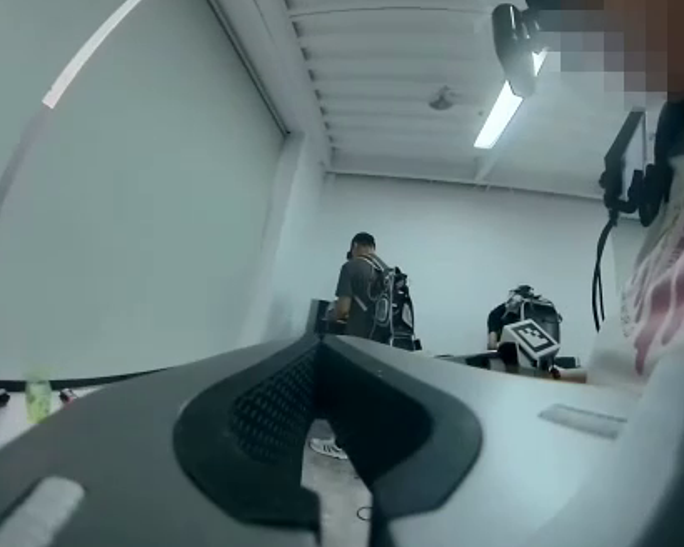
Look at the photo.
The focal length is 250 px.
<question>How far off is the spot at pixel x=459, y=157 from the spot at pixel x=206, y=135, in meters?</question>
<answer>About 2.816 m apart.</answer>
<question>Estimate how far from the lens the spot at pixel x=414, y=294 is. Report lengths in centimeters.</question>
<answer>296.6 cm or so.</answer>
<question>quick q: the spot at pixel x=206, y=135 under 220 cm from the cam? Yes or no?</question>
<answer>yes</answer>
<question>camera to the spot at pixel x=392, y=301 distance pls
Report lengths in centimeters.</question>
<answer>Maybe 165.5 cm.</answer>
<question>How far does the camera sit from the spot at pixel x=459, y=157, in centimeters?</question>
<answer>Looks like 274.1 cm.</answer>
